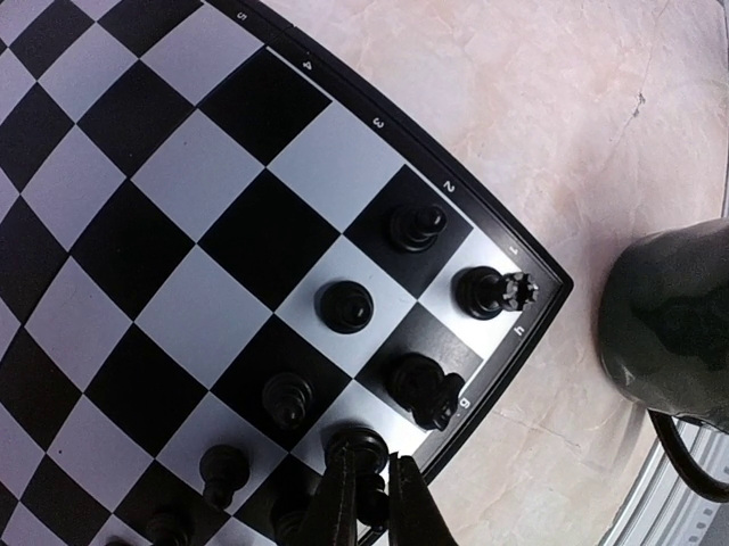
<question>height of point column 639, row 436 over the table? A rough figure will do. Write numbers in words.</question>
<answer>zero centimetres</answer>
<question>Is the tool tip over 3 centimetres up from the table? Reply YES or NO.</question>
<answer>YES</answer>
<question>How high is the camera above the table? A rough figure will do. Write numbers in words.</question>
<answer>fourteen centimetres</answer>
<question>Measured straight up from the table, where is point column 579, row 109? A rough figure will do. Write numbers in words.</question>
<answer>zero centimetres</answer>
